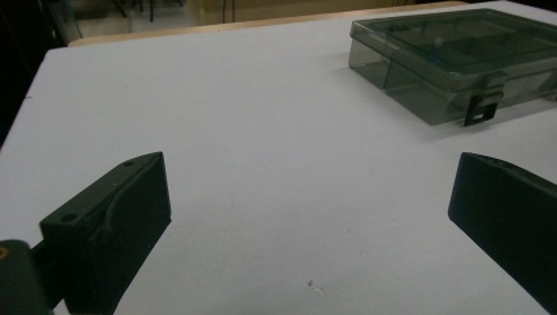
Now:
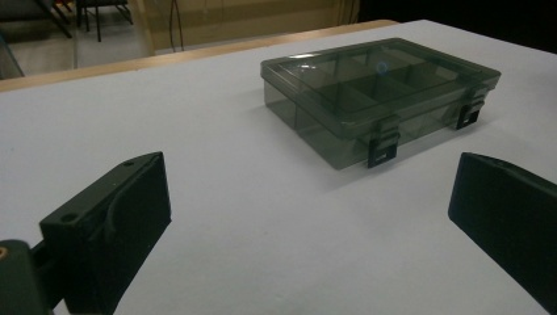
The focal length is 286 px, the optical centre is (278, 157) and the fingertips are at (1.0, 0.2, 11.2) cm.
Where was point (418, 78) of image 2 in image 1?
[515, 43]
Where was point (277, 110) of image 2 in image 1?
[363, 71]
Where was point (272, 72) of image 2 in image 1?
[365, 31]
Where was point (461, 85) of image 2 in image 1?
out of view
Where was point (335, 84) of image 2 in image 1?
[431, 45]
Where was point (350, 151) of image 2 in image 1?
[445, 109]
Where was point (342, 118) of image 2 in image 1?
[450, 70]
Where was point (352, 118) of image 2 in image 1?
[459, 71]
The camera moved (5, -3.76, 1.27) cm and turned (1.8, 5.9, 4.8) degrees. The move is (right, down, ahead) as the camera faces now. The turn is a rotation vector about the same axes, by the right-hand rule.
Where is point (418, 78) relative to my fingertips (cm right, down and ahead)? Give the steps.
In image 1: (515, 43)
Lens distortion: small
Without the rotation = (515, 43) rotated by (-1.8, -5.9, -4.8) degrees = (458, 44)
Shift in x = 458 − 418 = 40 px
Pixels from centre = 458 − 278 = 180 px
Depth = (focal length × move right − pixels from centre × move ahead) ÷ shift = (286 × 5 − 180 × 1.27) ÷ 40 = (1430 − 228.6) ÷ 40 = 1201.4 ÷ 40 = 30.0 cm
Right of the camera ≈ 14.8 cm
Down from the camera ≈ -8.4 cm
Offset = (right, down, depth) − fingertips = (14.8, -8.4, 30.0) − (1.0, 0.2, 11.2) = (13.8, -8.6, 18.8) cm
Between the fingers? no
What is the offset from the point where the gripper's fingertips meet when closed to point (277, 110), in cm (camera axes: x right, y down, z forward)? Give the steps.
In image 1: (363, 71)
Lens distortion: small
Without the rotation = (363, 71) rotated by (-1.8, -5.9, -4.8) degrees = (324, 77)
Shift in x = 324 − 277 = 47 px
Pixels from centre = 324 − 278 = 46 px
Depth = (focal length × move right − pixels from centre × move ahead) ÷ shift = (286 × 5 − 46 × 1.27) ÷ 47 = (1430 − 58.42) ÷ 47 = 1371.58 ÷ 47 = 29.2 cm
Right of the camera = (x − centre x) × depth ÷ focal length = (277 − 278) × 29.2 ÷ 286 = -0.1 cm
Down from the camera = (y − centre y) × depth ÷ focal length = (110 − 157) × 29.2 ÷ 286 = -4.8 cm
Offset = (right, down, depth) − fingertips = (-0.1, -4.8, 29.2) − (1.0, 0.2, 11.2) = (-1.1, -5.0, 18.0) cm
Between the fingers? no
